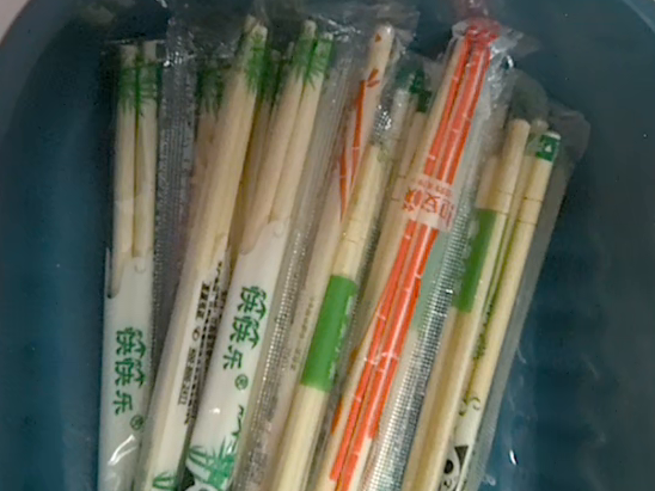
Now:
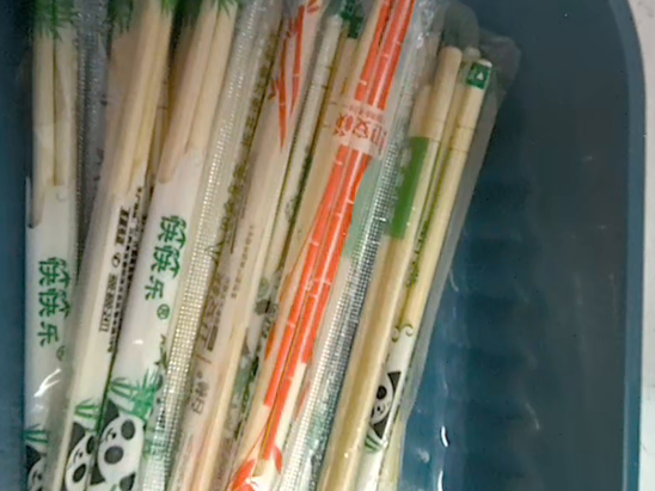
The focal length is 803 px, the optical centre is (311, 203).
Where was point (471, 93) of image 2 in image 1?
[539, 166]
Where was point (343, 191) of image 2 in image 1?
[411, 266]
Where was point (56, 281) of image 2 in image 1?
[132, 351]
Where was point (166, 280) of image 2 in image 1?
[245, 350]
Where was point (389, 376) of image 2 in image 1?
[456, 451]
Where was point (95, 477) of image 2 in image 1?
out of view
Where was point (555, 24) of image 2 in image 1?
[626, 99]
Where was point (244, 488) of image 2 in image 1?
out of view
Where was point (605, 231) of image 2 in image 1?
out of view
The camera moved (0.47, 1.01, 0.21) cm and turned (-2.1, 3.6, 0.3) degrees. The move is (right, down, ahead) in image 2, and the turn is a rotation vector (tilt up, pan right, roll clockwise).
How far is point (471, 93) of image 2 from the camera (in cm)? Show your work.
Same point in image 1: (539, 166)
Lens distortion: small, but non-square pixels can throw off triangulation
Estimated depth ≈ 22.4 cm
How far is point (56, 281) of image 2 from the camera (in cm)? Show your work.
Same point in image 1: (132, 351)
Lens distortion: small, but non-square pixels can throw off triangulation
Estimated depth ≈ 19.3 cm
